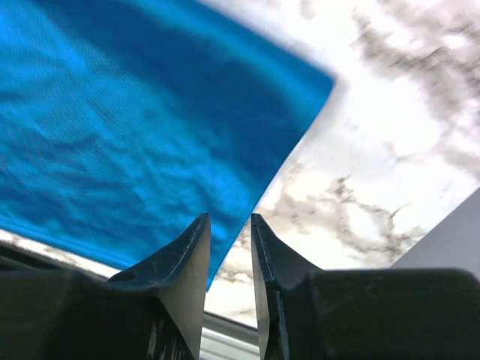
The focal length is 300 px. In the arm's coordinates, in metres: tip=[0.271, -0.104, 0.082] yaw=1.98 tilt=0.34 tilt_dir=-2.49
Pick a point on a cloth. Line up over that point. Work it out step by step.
Cloth: at (151, 114)
Spot straight below the gripper: (241, 160)
Offset right in the picture ≈ -0.059 m
Offset up in the picture ≈ 0.033 m
Picture right, in the arm's axes = (cos(yaw), sin(yaw)) = (cos(1.98), sin(1.98)) = (-0.398, 0.917)
Picture up, in the arm's axes = (-sin(yaw), cos(yaw)) = (-0.917, -0.398)
Move = offset right · picture right + offset up · picture up = -0.059 · (-0.398, 0.917) + 0.033 · (-0.917, -0.398) = (-0.007, -0.067) m
Target = tip + move = (0.271, -0.104) + (-0.007, -0.067) = (0.264, -0.171) m
Distance to move = √((-0.007)² + (-0.067)²) = 0.067 m
Lined up already (within 0.02 m)? 0.067 ≥ 0.02, so no
